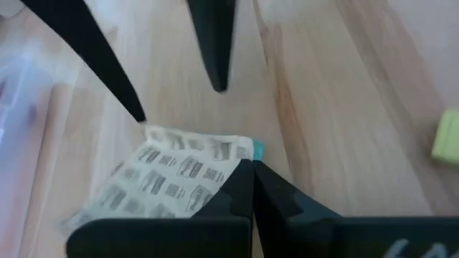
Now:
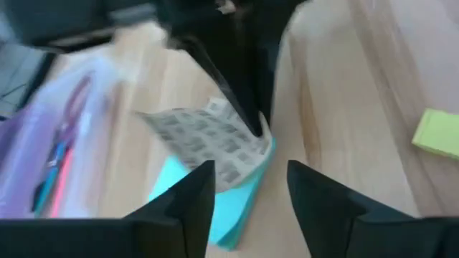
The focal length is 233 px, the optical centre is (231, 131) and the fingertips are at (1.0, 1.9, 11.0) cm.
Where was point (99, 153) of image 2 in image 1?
[23, 179]
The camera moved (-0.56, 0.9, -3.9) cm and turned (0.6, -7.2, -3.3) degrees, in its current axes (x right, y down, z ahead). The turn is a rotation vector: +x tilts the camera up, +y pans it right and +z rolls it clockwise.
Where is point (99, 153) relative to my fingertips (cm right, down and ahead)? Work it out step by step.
Same point in image 1: (23, 179)
Lens distortion: small
Corrected for the turn = (23, 179) rotated by (-0.6, 7.2, 3.3) degrees = (68, 167)
Parallax in x = 68 − 99 = -31 px
Pixels from centre = 68 − 231 = -163 px
Depth = (focal length × move right − pixels from centre × move ahead) ÷ parallax = (233 × (-0.56) − (-163) × (-3.9)) ÷ (-31) = (-130.48 − 635.7) ÷ (-31) = -766.18 ÷ (-31) = 24.7 cm
Right of the camera = (x − centre x) × depth ÷ focal length = (99 − 231) × 24.7 ÷ 233 = -14.0 cm
Down from the camera = (y − centre y) × depth ÷ focal length = (153 − 131) × 24.7 ÷ 233 = 2.3 cm
Offset = (right, down, depth) − fingertips = (-14.0, 2.3, 24.7) − (1.0, 1.9, 11.0) = (-15.0, 0.4, 13.7) cm
Would closing now pinch that exact spot? no
